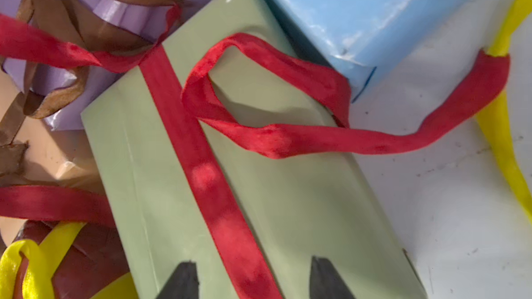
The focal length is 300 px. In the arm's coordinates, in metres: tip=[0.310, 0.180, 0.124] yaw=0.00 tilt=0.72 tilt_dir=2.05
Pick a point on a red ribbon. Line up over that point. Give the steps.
Red ribbon: at (221, 215)
Going straight down, the gripper lands at: (288, 243)
Offset right in the image ≈ -0.033 m
Offset up in the image ≈ 0.008 m
Image right, in the arm's axes = (cos(yaw), sin(yaw)) = (cos(0.00), sin(0.00)) = (1.000, 0.000)
Image up, in the arm's axes = (-sin(yaw), cos(yaw)) = (0.000, 1.000)
Move = offset right * image right + offset up * image up = -0.033 * (1.000, 0.000) + 0.008 * (0.000, 1.000) = (-0.033, 0.008) m
New position = tip + move = (0.310, 0.180) + (-0.033, 0.008) = (0.277, 0.188) m
Length of the move = sqrt((-0.033)^2 + 0.008^2) = 0.034 m
Lined up already (within 0.02 m)? 0.034 >= 0.02, so no
